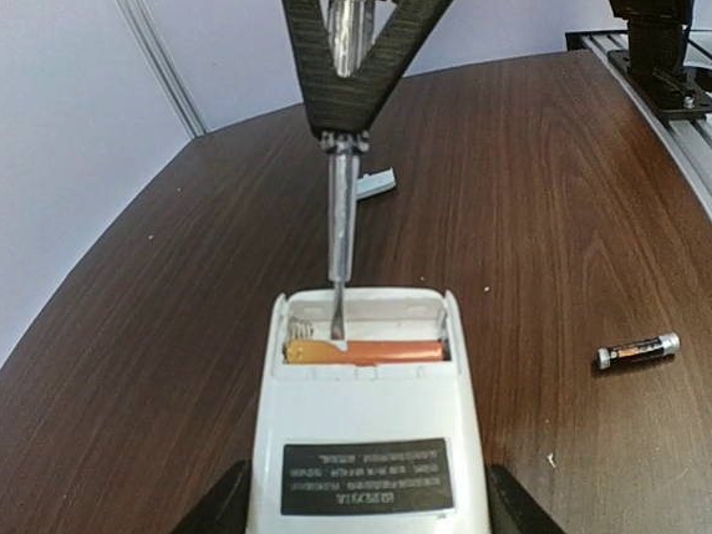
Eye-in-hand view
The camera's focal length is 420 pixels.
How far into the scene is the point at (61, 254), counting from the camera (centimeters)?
50.2 cm

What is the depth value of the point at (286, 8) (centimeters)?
9.5 cm

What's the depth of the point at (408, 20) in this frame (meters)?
0.094 m

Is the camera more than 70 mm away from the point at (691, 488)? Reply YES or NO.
YES

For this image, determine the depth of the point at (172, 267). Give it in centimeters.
38.9 cm

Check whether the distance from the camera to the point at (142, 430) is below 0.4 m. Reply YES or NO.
YES

